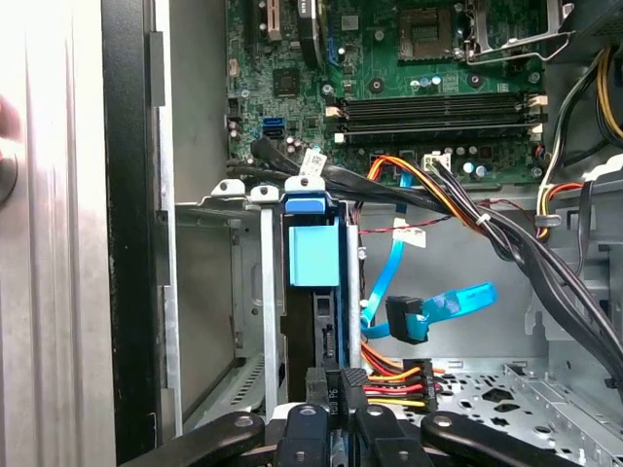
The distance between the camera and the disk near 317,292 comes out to 17.2 cm.
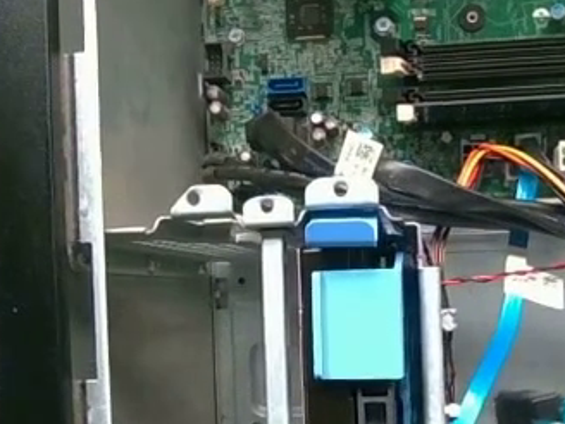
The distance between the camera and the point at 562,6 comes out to 28.7 cm.
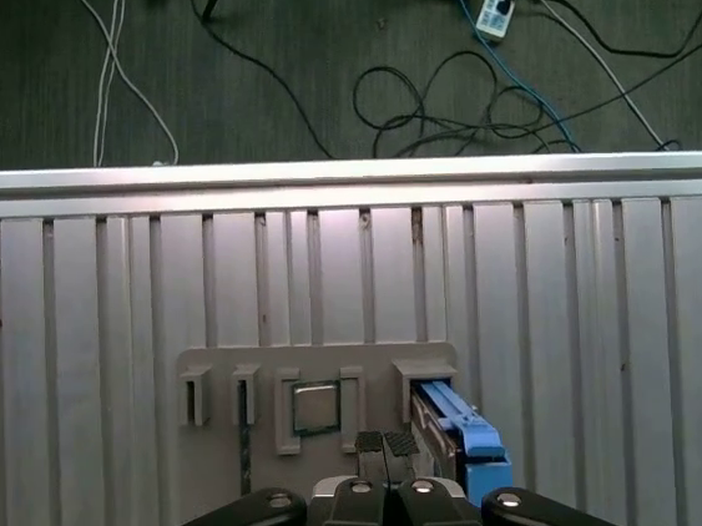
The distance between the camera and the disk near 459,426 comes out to 23.2 cm.
